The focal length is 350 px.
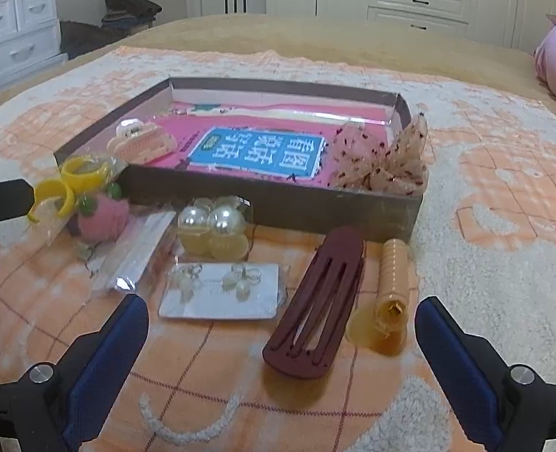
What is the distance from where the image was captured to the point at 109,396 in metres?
0.077

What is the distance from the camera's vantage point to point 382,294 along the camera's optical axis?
0.584ft

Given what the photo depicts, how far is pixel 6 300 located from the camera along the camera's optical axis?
0.178m

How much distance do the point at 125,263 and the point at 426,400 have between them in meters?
0.176

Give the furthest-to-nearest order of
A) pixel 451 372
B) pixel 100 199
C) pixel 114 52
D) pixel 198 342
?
pixel 114 52 → pixel 100 199 → pixel 198 342 → pixel 451 372

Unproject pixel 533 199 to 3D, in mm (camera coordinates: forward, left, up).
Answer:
(277, -250, 22)

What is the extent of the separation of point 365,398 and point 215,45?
862 millimetres

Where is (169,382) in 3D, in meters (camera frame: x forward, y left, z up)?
(0.149, 0.051, -0.074)

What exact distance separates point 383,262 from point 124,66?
68.1cm

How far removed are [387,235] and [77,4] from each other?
2495 mm

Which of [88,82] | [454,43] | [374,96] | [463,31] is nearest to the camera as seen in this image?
[374,96]

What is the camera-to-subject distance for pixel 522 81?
0.753 metres

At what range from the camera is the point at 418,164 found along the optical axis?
0.734 feet

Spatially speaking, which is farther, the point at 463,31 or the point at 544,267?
the point at 463,31

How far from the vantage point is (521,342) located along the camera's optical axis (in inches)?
6.15

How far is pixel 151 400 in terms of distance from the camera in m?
0.141

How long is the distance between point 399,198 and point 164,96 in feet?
1.146

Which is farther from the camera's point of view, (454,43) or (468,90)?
(454,43)

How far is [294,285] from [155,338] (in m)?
0.085

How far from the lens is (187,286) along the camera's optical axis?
19.1cm

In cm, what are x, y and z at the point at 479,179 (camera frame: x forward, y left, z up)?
(30.0, -19.6, 4.2)

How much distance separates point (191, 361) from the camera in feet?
0.523

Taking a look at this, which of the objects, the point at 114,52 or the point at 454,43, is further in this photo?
the point at 454,43
